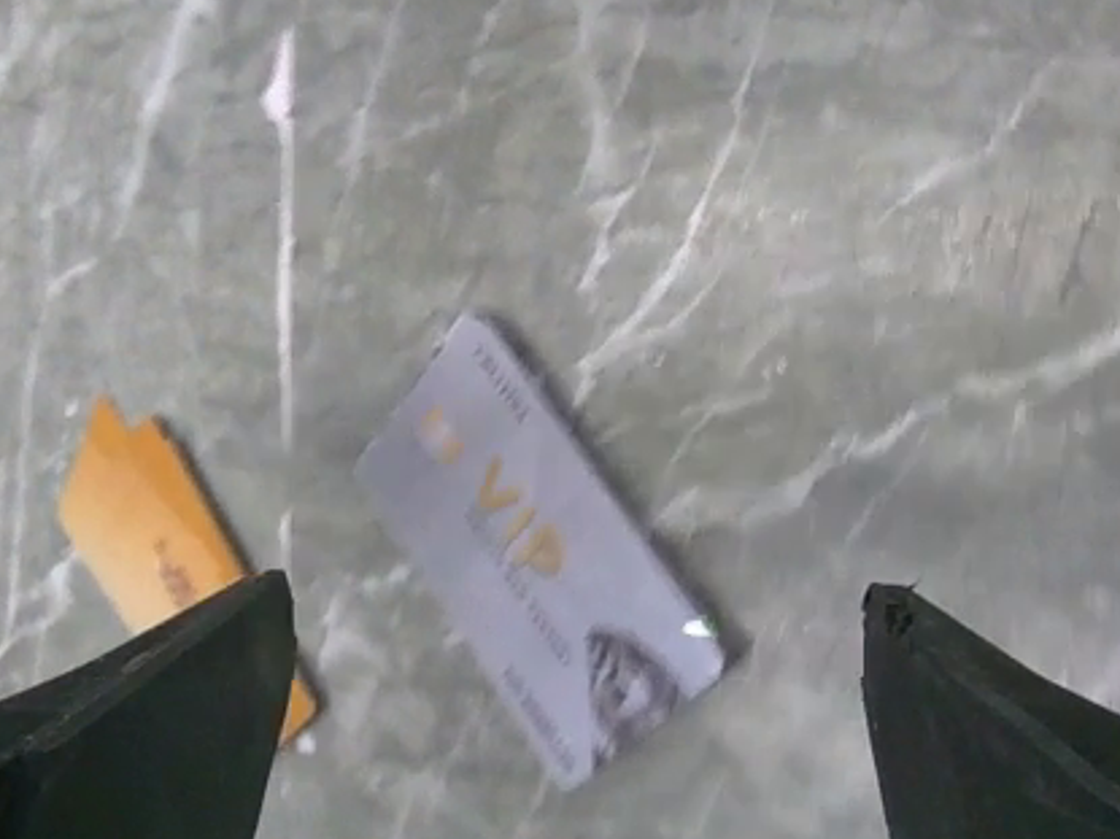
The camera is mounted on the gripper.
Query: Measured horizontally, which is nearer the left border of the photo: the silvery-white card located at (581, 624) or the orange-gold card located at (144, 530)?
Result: The orange-gold card.
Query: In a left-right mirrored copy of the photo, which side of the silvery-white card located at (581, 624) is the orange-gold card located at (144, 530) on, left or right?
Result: Right.
